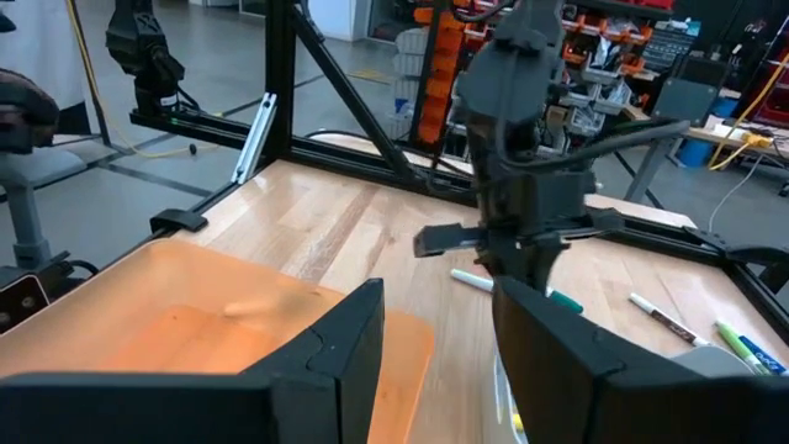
Lateral offset, tool tip to the translucent orange tray near (141, 321) (cm)? A rough figure will do. To line the gripper up with the translucent orange tray near (141, 321), it needs to move 23 cm to the left.
Along the approach axis, how far is the translucent orange tray near (141, 321) ahead of the jaws (cm)? A rough figure will do. Projected onto the approach axis, the distance from the fingertips to the translucent orange tray near (141, 321) comes to 20 cm.
Should the gripper go up or down in the onboard camera view so it's aimed squarely at the translucent orange tray near (141, 321)? In this camera frame, the fingers aim at the translucent orange tray near (141, 321) once they move down.
